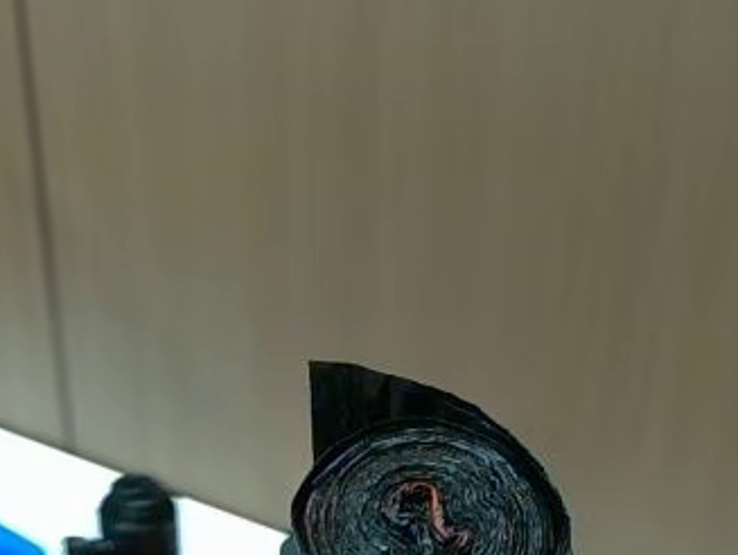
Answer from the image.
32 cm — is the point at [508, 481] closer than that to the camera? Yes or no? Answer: Yes
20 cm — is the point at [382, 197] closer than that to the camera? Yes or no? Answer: No
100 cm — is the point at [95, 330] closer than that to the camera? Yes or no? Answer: Yes
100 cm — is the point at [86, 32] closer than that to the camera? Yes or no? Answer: Yes
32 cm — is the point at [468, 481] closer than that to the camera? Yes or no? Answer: Yes
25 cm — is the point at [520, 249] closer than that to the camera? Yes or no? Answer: No
